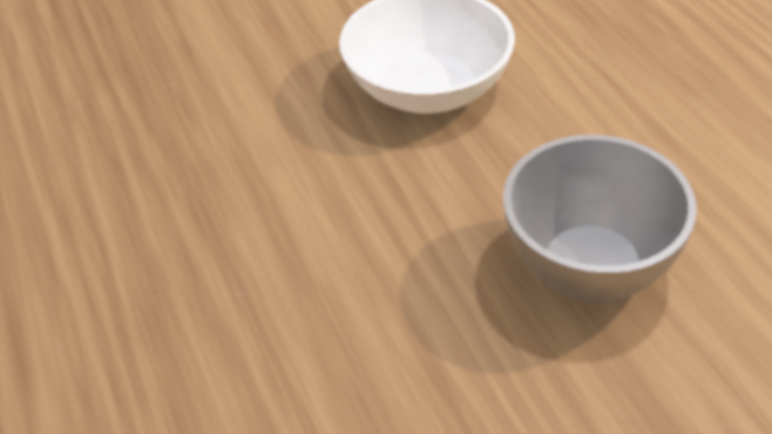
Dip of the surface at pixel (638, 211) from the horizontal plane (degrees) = 59 deg
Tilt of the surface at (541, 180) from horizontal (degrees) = 72 deg
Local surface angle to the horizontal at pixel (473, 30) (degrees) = 56 deg
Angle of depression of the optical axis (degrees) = 46 deg
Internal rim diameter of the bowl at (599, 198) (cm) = 9.0 centimetres
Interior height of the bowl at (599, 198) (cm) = 4.7 centimetres
